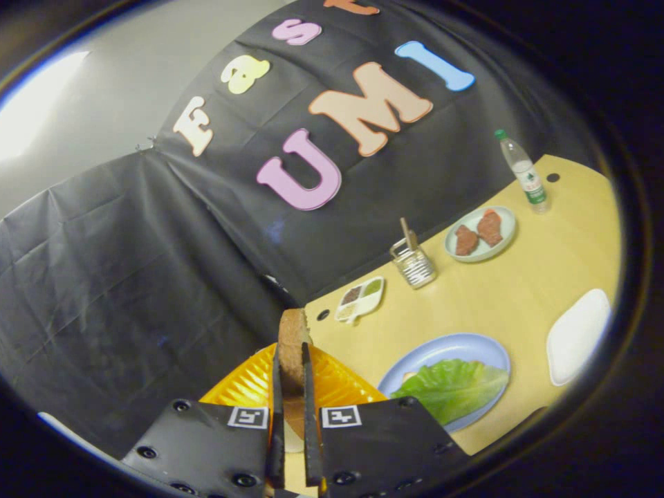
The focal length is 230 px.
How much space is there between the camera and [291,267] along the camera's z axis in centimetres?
103.2

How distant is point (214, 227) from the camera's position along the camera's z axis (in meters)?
0.936

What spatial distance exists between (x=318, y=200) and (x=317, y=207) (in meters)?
0.033

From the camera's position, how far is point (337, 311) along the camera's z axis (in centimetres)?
68.5

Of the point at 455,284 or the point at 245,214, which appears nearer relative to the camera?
the point at 455,284

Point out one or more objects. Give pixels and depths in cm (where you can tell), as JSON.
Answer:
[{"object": "water bottle", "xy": [524, 173]}, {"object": "small divided condiment dish", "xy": [360, 299], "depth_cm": 65.9}, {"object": "white tray", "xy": [577, 335]}, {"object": "blue plate", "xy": [456, 346], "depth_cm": 29.0}, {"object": "wire utensil holder", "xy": [414, 266]}, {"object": "wooden table", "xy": [512, 290]}]

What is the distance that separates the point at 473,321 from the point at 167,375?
36.18 inches

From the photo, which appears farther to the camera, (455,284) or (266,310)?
(266,310)

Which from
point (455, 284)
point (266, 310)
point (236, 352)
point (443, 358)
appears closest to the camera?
point (443, 358)

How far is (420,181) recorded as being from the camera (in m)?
0.713

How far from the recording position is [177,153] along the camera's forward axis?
91.4cm

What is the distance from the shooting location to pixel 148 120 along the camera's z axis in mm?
790

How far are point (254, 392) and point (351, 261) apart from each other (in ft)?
2.839

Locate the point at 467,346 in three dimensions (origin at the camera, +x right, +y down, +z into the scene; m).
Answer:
(0.218, 0.164, 0.274)

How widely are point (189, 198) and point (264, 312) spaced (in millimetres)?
727

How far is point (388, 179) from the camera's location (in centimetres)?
74.4

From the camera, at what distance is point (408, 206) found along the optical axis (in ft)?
2.518

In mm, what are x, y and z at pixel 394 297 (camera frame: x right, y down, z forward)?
(171, 144, 582)
